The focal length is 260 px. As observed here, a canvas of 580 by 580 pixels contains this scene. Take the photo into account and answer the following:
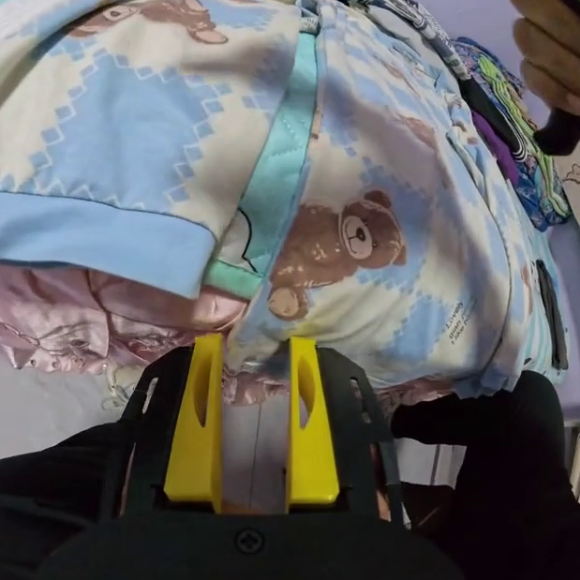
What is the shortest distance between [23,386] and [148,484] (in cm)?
76.8

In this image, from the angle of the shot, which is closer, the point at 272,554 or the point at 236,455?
the point at 272,554

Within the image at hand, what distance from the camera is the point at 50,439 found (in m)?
0.41

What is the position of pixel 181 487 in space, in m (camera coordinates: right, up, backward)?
(-0.028, -0.051, -0.052)

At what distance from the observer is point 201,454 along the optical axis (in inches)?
2.45

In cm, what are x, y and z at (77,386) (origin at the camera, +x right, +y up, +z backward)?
(-54.5, -22.8, -50.1)

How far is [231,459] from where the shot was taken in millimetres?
715

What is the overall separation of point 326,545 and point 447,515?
54.0 centimetres

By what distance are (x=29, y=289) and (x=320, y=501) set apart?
9.01 inches

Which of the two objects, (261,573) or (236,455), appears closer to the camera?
(261,573)

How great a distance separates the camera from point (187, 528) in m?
0.04

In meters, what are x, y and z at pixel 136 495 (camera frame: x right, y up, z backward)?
(-0.040, -0.053, -0.047)

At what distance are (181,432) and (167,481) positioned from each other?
0.02 metres

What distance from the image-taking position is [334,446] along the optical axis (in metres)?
0.07

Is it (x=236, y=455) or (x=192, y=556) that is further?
(x=236, y=455)

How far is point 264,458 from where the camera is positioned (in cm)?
76.4

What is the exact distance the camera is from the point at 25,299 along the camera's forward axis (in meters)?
0.14

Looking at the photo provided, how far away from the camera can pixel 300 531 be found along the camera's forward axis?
41 millimetres

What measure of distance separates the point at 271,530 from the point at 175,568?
0.072 feet

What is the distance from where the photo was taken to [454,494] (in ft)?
1.20
